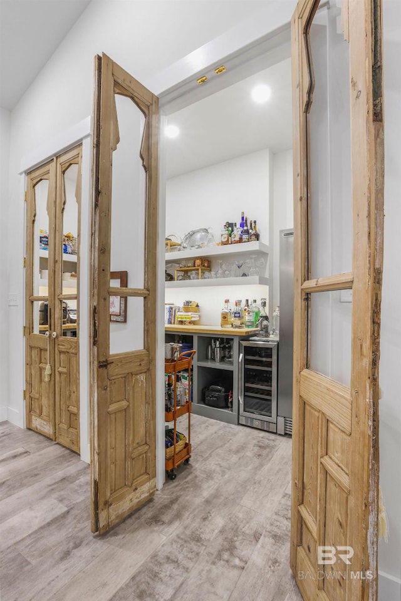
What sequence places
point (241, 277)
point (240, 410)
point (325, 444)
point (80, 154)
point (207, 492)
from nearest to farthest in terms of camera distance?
point (325, 444)
point (207, 492)
point (80, 154)
point (240, 410)
point (241, 277)

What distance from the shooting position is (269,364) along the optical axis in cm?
292

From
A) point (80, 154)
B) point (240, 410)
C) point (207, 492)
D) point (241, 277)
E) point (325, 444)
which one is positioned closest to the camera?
point (325, 444)

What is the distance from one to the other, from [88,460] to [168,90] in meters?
2.68

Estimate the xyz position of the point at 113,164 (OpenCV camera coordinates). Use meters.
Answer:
(-0.57, -0.89, 1.92)

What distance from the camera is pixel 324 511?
1027 millimetres

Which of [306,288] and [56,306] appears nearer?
[306,288]

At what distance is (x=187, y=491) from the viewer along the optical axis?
1908 millimetres

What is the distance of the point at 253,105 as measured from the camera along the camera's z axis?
295 cm

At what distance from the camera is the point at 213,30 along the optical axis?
162 cm

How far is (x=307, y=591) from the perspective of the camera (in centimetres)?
116

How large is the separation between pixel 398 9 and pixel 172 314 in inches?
139

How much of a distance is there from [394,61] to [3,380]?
388 centimetres

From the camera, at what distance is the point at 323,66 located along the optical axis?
46.8 inches

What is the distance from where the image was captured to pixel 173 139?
3.56 m

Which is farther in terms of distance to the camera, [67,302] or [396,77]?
[67,302]

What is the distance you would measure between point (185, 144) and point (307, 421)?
3.55 metres

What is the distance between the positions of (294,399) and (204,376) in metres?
2.19

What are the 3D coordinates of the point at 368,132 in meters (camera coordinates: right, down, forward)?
(0.43, -0.43, 0.76)

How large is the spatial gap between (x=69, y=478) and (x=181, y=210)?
3.63 metres

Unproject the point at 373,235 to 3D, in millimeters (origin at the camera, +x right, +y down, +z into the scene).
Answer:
(441, -166, 750)

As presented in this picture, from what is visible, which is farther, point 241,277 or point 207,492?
point 241,277

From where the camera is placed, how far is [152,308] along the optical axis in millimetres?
1883
